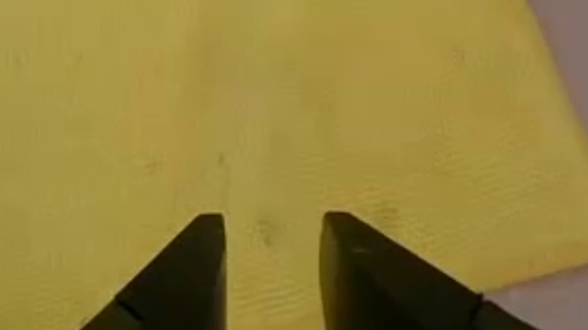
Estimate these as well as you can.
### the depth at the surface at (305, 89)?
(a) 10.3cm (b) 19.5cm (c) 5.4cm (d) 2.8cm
b

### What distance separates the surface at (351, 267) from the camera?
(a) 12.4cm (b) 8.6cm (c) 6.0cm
b

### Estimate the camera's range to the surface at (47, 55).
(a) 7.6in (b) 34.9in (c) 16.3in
a

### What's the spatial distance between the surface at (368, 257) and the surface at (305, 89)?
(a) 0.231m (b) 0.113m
b

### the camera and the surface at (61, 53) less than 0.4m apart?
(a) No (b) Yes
b

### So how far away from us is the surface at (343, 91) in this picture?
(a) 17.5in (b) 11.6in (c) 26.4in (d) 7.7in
d

